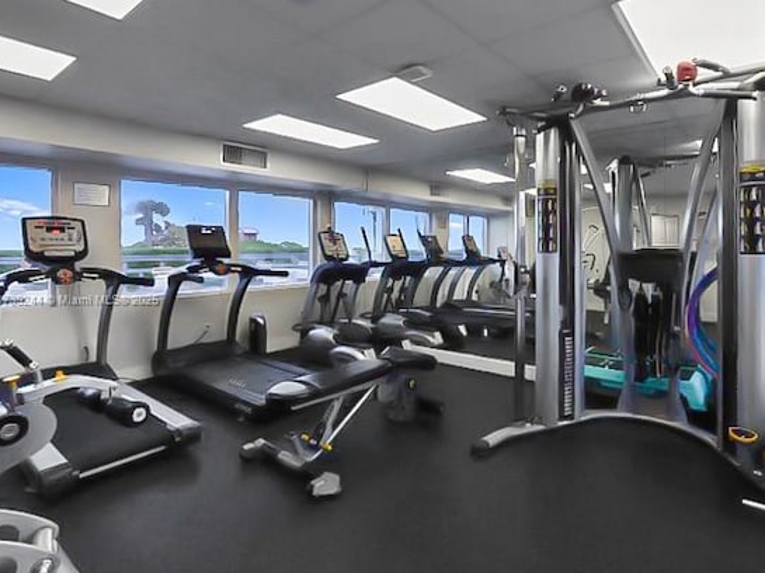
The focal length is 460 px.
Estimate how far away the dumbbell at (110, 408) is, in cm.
176.6
